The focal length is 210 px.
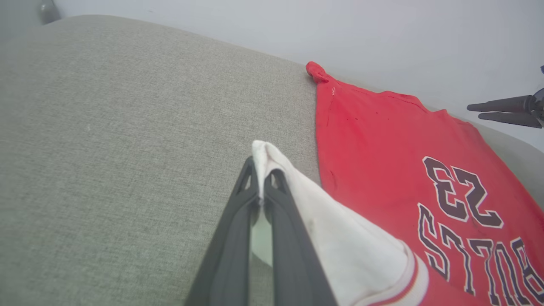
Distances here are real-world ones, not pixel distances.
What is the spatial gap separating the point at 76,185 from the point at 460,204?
37.1cm

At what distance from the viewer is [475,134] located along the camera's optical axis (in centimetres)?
36.8

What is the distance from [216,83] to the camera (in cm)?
26.1

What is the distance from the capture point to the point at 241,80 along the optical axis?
0.916 ft

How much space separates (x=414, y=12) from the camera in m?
0.456

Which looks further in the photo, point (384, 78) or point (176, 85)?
point (384, 78)

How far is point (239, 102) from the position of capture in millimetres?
245

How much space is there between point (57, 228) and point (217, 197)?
10.4 cm

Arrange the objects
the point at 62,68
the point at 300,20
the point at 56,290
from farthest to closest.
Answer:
1. the point at 300,20
2. the point at 62,68
3. the point at 56,290

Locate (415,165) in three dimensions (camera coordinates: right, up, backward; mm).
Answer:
(177, -24, -250)

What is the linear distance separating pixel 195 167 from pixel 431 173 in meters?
0.273

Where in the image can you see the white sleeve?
(339,238)

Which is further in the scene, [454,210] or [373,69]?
[373,69]

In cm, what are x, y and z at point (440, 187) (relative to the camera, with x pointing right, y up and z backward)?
(20.0, -4.9, -23.7)

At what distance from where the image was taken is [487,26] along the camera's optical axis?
454mm

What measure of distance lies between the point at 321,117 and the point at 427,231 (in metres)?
0.162

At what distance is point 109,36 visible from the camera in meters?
0.283

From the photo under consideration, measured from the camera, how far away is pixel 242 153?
199 millimetres
